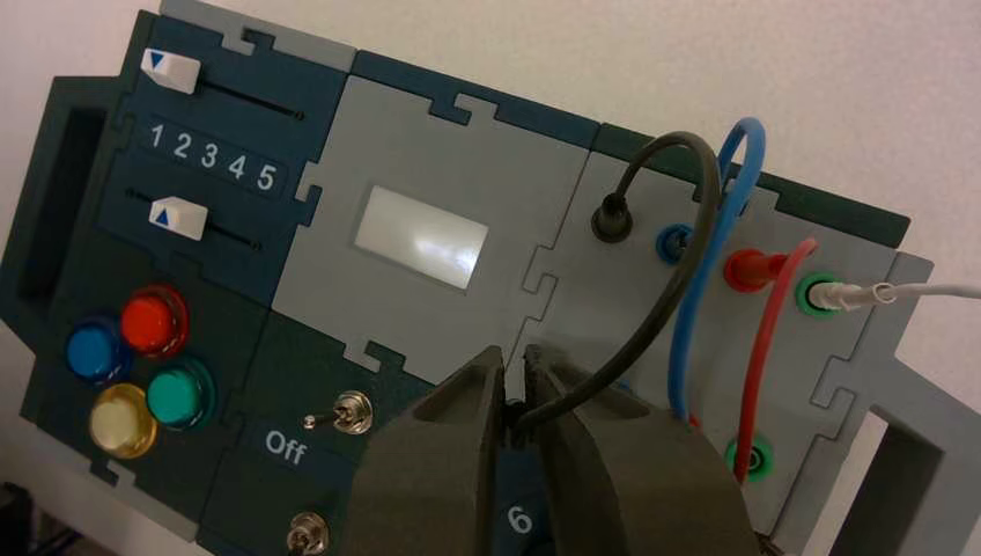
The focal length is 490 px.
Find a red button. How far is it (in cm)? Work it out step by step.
Pixel: (154, 313)
Endpoints: (154, 285), (154, 356)
Span in the image = 356 - 285 = 71 px
True span ≈ 3.0 cm
Distance from the camera = focal length · true span / span in the image = 490 · 3.0 / 71 = 20.7 cm
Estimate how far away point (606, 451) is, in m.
0.077
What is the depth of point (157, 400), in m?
0.200
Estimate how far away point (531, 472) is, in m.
0.174
